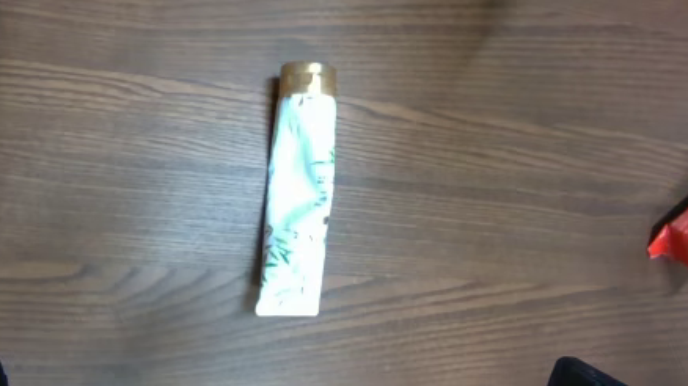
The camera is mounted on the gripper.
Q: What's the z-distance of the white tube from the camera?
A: ~41.9 centimeters.
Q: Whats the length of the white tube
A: ~20.7 centimeters.
